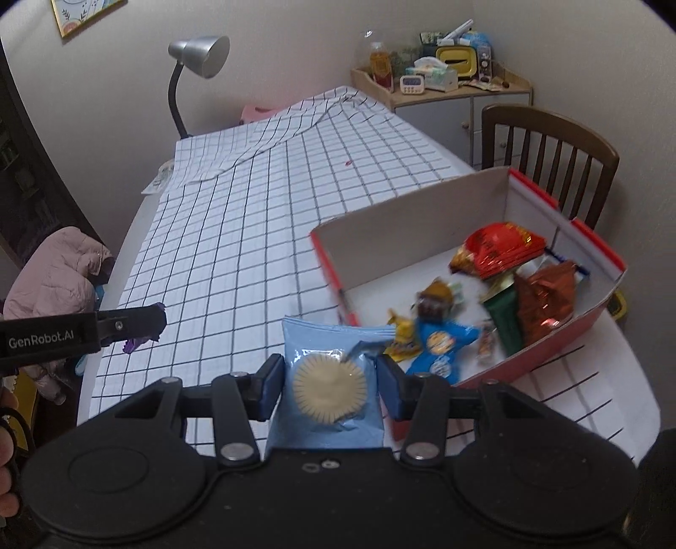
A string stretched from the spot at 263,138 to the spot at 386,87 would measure 43.5 centimeters.
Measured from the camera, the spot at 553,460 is 4.6 centimeters away.
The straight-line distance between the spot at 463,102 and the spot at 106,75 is 126.3 centimeters.
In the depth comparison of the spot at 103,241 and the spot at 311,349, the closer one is the spot at 311,349.
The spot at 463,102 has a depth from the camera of 83.0 centimeters.
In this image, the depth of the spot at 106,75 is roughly 71.4 centimeters.
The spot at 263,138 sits 84.8 centimeters from the camera.
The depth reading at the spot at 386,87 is 86.1 centimeters.
